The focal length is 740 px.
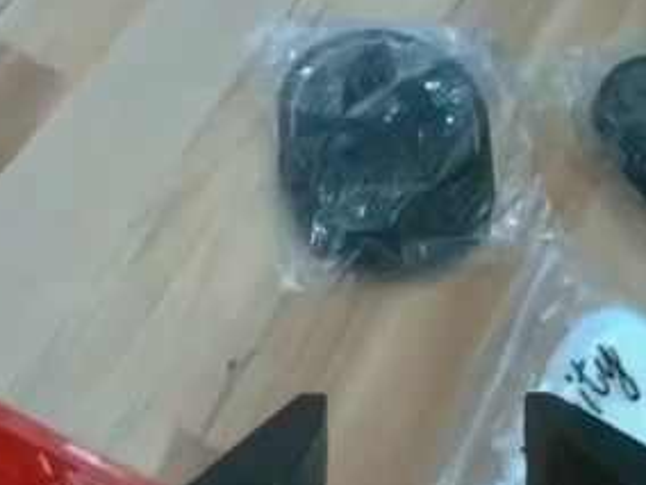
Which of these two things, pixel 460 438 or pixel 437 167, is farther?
pixel 437 167

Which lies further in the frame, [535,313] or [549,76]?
[549,76]

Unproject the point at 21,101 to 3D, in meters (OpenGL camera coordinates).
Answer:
(-0.099, 0.046, -0.254)

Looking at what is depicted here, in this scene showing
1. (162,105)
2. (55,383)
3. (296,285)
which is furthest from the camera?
(162,105)

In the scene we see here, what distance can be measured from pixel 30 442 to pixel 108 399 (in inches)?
2.43

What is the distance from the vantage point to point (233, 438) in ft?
0.696

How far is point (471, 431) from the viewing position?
21.8 centimetres

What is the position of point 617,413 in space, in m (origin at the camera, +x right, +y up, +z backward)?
(0.083, -0.048, -0.199)

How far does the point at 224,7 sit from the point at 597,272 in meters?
0.164

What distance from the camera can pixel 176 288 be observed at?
23.1cm

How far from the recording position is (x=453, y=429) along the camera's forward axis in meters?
0.218

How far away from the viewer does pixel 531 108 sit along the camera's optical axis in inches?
10.80

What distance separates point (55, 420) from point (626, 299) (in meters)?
0.184

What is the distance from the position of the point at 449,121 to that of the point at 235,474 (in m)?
0.201

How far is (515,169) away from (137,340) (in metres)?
0.141

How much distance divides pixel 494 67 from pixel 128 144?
0.137 m

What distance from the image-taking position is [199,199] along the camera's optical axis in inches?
9.63

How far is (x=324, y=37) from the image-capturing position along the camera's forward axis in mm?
277

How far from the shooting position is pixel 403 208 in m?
0.240

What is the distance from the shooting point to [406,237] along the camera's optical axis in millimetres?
238

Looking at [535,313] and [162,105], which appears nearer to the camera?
[535,313]

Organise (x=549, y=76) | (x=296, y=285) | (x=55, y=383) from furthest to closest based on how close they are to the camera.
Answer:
(x=549, y=76) > (x=296, y=285) > (x=55, y=383)

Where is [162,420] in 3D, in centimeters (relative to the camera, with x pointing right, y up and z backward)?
(-4.6, -5.1, -21.3)
